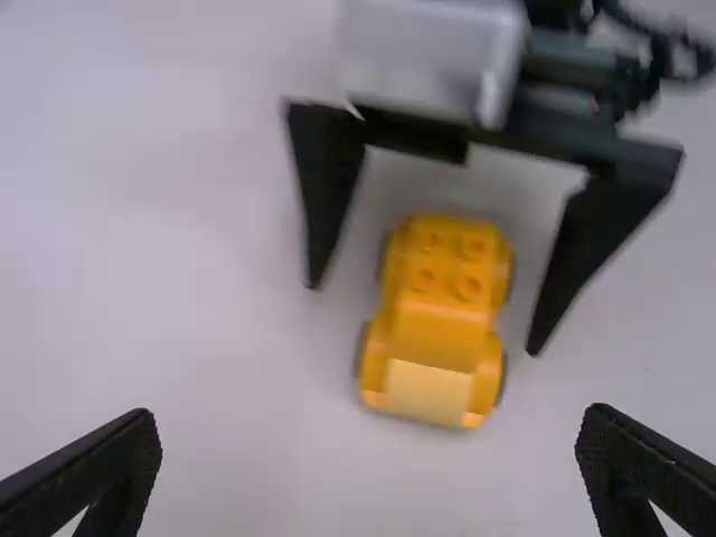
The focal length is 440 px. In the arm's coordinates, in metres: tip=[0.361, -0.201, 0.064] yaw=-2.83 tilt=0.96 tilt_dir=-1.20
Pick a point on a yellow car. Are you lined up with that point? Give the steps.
Yellow car: pixel (436, 324)
Going straight down, the gripper lands at: (387, 471)
Gap right in the picture ≈ 0.021 m
Gap up in the picture ≈ 0.045 m
Picture right, in the arm's axes = (cos(yaw), sin(yaw)) = (cos(-2.83), sin(-2.83)) = (-0.952, -0.307)
Picture up, in the arm's axes = (-sin(yaw), cos(yaw)) = (0.307, -0.952)
Move = gap right * picture right + gap up * picture up = 0.021 * (-0.952, -0.307) + 0.045 * (0.307, -0.952) = (-0.006, -0.049) m
Goal = tip + move = (0.361, -0.201) + (-0.006, -0.049) = (0.355, -0.250) m
Distance to move = sqrt((-0.006)^2 + (-0.049)^2) = 0.049 m
Lined up (within 0.02 m)? 0.049 >= 0.02, so no
